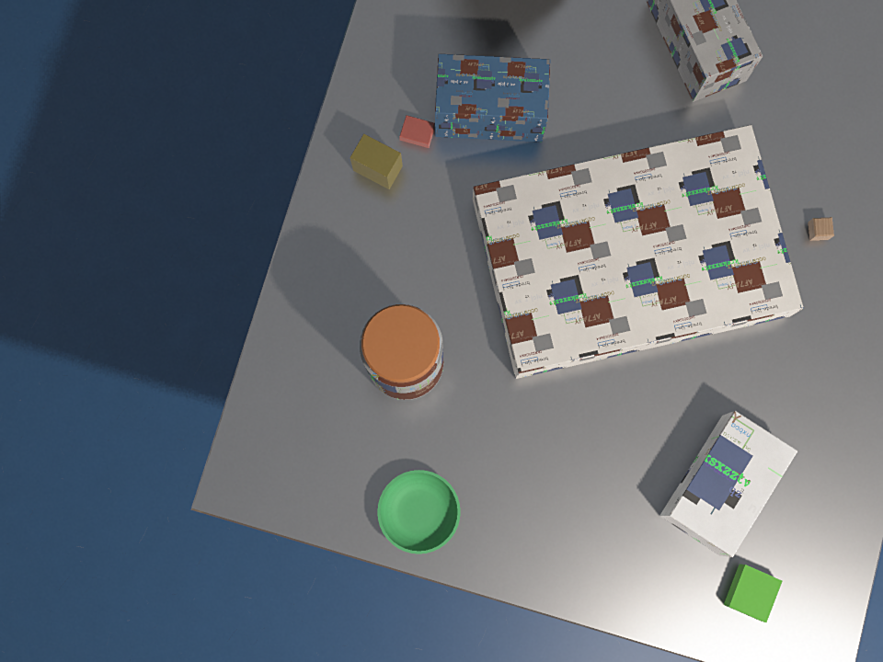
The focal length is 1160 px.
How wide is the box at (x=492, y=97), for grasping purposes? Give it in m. 0.12 m
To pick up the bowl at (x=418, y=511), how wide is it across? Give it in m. 0.09 m
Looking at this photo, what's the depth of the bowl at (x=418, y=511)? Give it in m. 1.26 m
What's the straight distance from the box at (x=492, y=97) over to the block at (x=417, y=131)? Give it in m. 0.11 m
